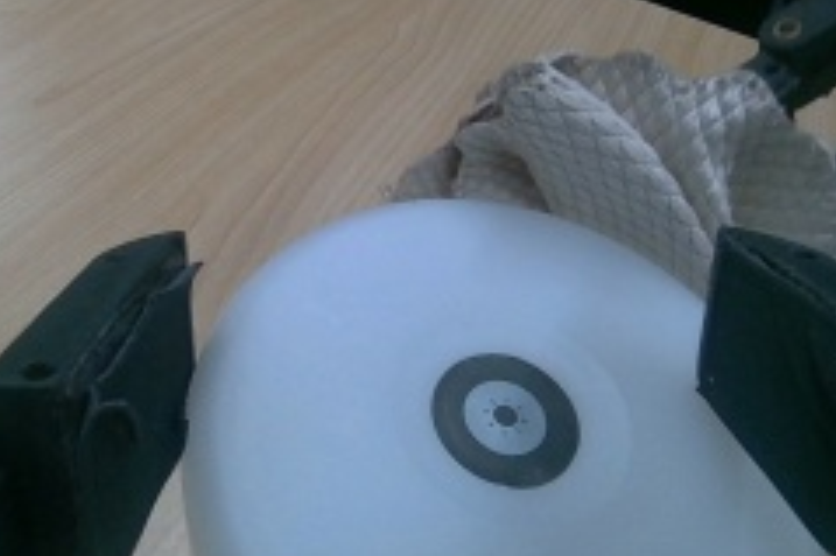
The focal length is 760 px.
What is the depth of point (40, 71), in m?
0.32
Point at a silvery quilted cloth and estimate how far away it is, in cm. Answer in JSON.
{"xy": [659, 155], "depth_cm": 12.8}
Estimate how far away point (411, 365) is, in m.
0.09
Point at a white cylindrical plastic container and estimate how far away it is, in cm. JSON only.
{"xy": [477, 491], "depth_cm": 7.6}
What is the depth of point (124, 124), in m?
0.31
